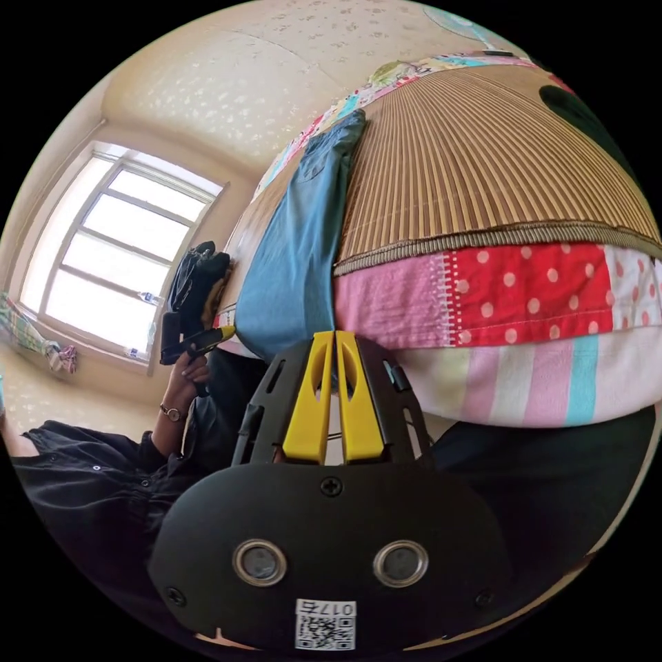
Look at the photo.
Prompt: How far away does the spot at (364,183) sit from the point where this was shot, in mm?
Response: 196mm

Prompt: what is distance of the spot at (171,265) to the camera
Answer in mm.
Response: 1299mm

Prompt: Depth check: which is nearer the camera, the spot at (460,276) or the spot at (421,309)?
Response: The spot at (460,276)

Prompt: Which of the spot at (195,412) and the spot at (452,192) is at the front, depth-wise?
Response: The spot at (452,192)

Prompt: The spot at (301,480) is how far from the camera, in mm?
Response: 47mm

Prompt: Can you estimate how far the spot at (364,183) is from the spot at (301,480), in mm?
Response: 283mm

